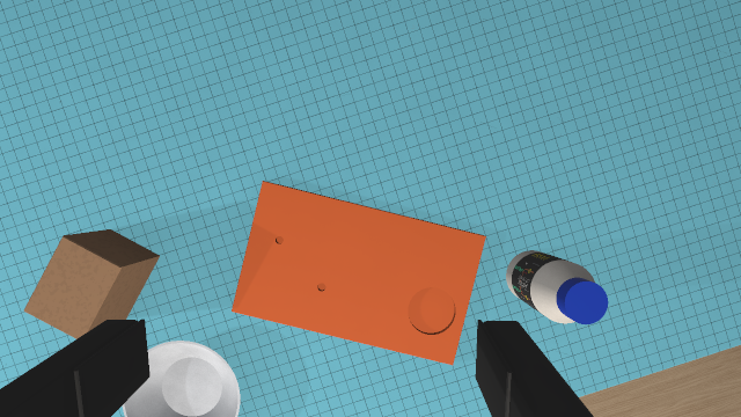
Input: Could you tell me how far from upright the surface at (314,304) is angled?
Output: about 90°
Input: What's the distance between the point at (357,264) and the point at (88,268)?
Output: about 21 cm
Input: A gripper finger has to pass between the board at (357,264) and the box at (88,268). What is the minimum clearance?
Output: about 8 cm
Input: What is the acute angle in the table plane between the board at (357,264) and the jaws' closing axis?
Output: about 14°
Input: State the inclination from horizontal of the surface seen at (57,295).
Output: about 0°
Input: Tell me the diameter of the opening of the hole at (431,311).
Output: about 4 cm
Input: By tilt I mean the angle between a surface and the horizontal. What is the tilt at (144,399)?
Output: about 45°
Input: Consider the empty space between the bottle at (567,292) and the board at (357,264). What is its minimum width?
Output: about 3 cm
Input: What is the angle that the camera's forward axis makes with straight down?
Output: about 2°
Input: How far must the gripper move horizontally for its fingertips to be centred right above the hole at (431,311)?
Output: about 9 cm
